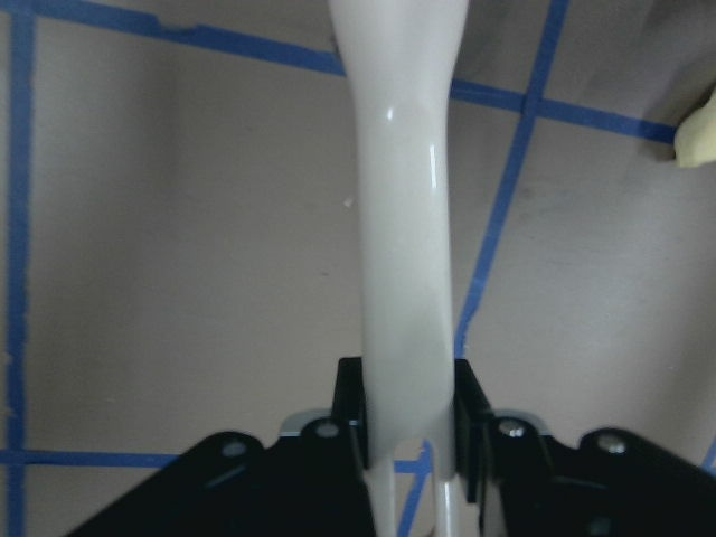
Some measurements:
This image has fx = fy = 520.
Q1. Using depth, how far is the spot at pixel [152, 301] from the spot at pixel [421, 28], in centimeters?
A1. 20.6 centimetres

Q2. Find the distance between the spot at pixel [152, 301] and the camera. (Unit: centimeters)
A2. 27.6 centimetres

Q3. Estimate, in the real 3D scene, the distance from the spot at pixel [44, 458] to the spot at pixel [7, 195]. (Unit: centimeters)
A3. 15.1 centimetres

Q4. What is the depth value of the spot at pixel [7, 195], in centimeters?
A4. 24.4 centimetres

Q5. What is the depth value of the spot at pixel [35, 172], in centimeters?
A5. 24.4 centimetres

